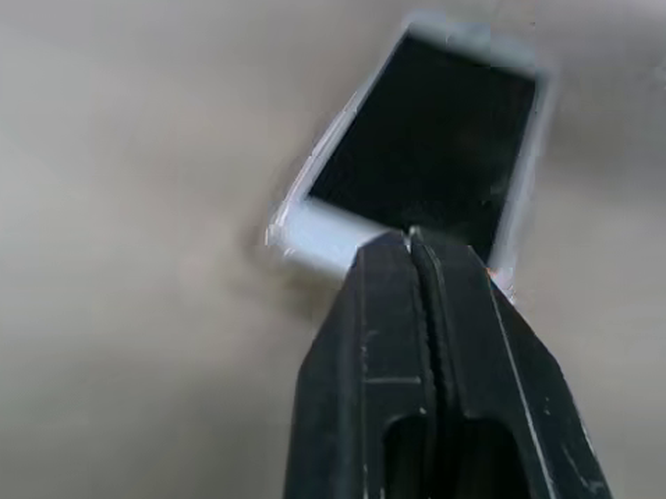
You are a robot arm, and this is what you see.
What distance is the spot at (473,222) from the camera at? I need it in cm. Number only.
14.0
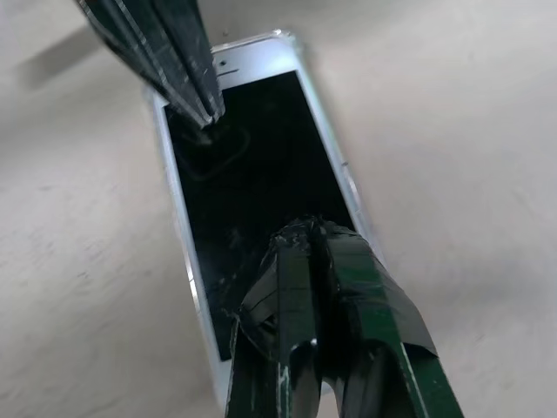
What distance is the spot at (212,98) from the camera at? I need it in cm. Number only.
10.2
